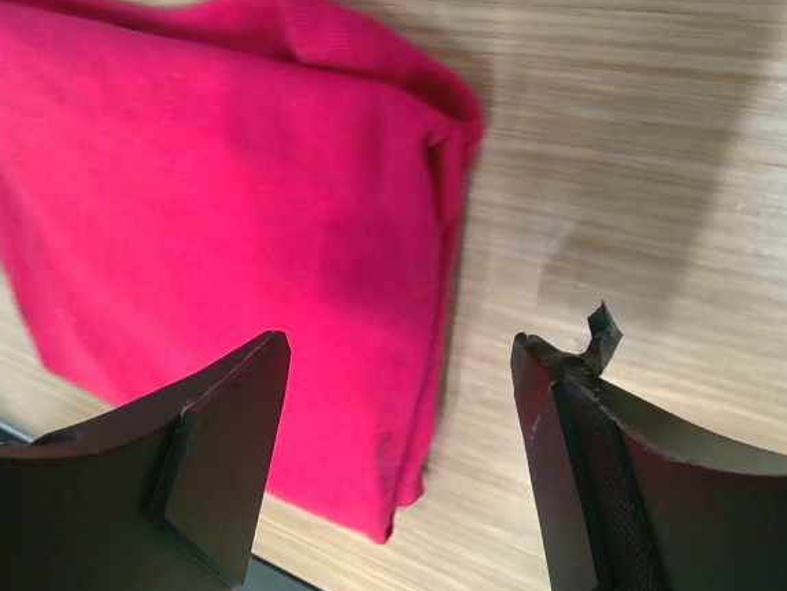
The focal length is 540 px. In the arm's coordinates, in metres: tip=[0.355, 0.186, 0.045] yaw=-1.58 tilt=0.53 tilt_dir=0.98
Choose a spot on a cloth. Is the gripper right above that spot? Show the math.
Cloth: at (215, 172)
Spot straight below the gripper: (417, 319)
Gap right in the image: about -0.065 m
Gap up in the image: about 0.035 m
Image right, in the arm's axes = (cos(yaw), sin(yaw)) = (cos(-1.58), sin(-1.58)) = (-0.009, -1.000)
Image up, in the arm's axes = (-sin(yaw), cos(yaw)) = (1.000, -0.009)
Move = gap right * image right + gap up * image up = -0.065 * (-0.009, -1.000) + 0.035 * (1.000, -0.009) = (0.036, 0.065) m
Target = tip + move = (0.355, 0.186) + (0.036, 0.065) = (0.391, 0.251) m
Length of the move = sqrt(0.036^2 + 0.065^2) = 0.074 m
Lined up (within 0.02 m)? 0.074 >= 0.02, so no
